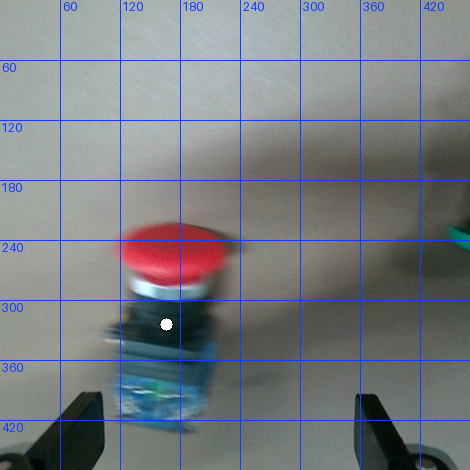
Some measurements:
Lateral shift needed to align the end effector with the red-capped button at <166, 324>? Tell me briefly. From here, 24 millimeters left.
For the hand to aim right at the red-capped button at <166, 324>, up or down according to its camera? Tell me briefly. I'd say up.
